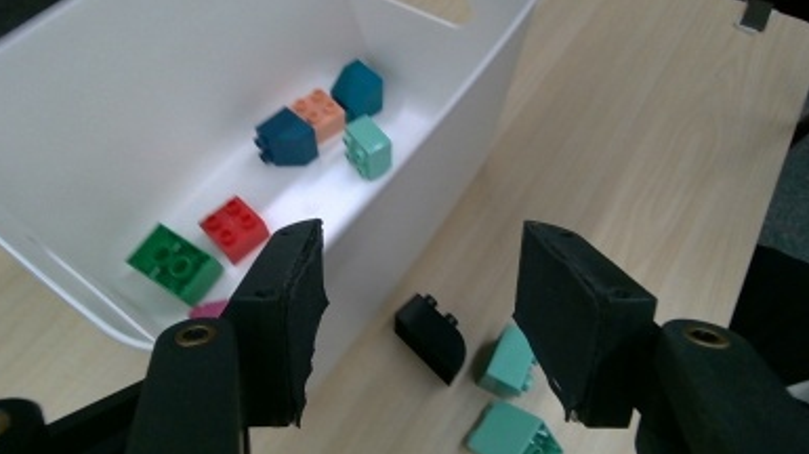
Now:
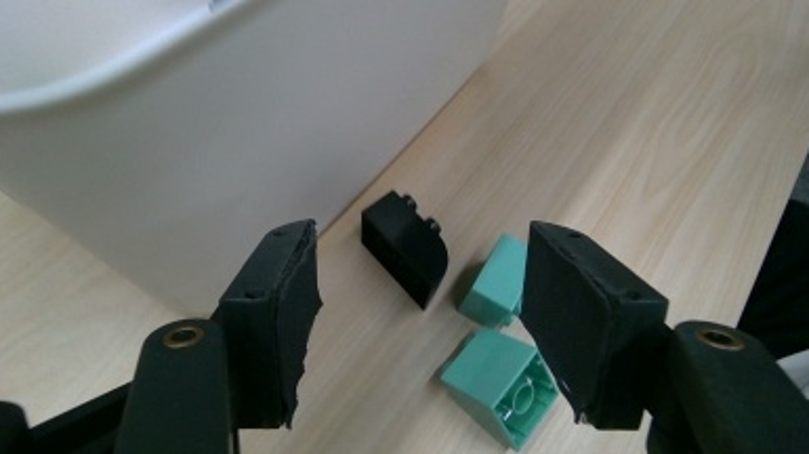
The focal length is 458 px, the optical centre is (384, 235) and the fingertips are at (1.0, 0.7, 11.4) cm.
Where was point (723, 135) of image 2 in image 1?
[691, 209]
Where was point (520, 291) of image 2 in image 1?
[525, 370]
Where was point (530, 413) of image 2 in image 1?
out of view
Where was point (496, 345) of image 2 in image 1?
[510, 415]
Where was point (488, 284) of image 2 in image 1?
[500, 370]
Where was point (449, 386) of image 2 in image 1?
[474, 451]
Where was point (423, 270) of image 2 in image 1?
[446, 358]
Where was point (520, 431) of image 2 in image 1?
out of view
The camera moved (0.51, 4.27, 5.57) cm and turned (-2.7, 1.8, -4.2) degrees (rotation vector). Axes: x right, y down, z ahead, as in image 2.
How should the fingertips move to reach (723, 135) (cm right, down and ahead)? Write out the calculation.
Match in image 1: (691, 209)
Lens distortion: small
With the camera's turn undone = (691, 209) rotated by (2.7, -1.8, 4.2) degrees = (673, 210)
Parallax in y = 210 − 135 = 75 px
Pixels from centre = 210 − 235 = -25 px
Depth = (focal length × move down − pixels from centre × move ahead) ÷ parallax = (458 × 4.27 − (-25) × 5.57) ÷ 75 = (1955.66 − (-139.25)) ÷ 75 = 2094.91 ÷ 75 = 27.9 cm
Right of the camera ≈ 20.9 cm
Down from the camera ≈ -6.2 cm
From the fingertips = (right, down, depth) − fingertips = (20.9, -6.2, 27.9) − (1.0, 0.7, 11.4) = (19.9, -6.9, 16.5) cm
Between the fingers? no
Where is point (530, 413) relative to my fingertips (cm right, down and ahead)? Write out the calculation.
Match in image 1: out of view, so can't triangulate
Depth ≈ 19.0 cm
Right of the camera = (x − centre x) × depth ÷ focal length = (530 − 384) × 19.0 ÷ 458 = 6.1 cm
Down from the camera = (y − centre y) × depth ÷ focal length = (413 − 235) × 19.0 ÷ 458 = 7.4 cm
From the fingertips = (right, down, depth) − fingertips = (6.1, 7.4, 19.0) − (1.0, 0.7, 11.4) = (5.1, 6.7, 7.6) cm
Between the fingers? no
